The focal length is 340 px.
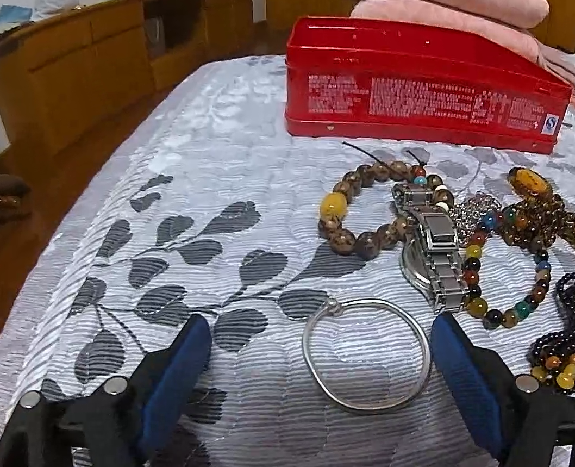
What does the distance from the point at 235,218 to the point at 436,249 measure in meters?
0.101

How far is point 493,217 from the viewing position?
0.490 ft

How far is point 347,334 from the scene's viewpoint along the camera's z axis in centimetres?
12.1

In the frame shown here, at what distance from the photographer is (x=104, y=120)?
1414 mm

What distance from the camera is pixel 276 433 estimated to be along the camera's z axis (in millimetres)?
94

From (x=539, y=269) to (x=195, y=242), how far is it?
0.571 ft

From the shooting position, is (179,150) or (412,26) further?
(412,26)

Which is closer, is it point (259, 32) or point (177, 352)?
point (177, 352)

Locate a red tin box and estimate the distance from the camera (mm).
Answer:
(424, 85), 205 mm

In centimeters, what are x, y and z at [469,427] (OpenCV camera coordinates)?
(4.7, 5.2, 6.8)

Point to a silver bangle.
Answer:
[367,355]

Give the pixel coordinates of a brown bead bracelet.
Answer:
(359, 210)

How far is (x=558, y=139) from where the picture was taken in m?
0.249

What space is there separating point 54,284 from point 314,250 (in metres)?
0.137

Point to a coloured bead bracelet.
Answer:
(511, 286)

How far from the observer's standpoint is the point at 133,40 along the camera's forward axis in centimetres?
140.2

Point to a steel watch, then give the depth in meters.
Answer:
(435, 248), 0.134 meters

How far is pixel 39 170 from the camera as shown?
1278 millimetres

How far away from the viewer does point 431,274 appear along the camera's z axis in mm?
131

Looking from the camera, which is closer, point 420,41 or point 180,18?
point 420,41

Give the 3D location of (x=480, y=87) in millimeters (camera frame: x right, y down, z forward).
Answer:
(140, -108, 199)

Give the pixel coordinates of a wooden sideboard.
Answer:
[104, 47]
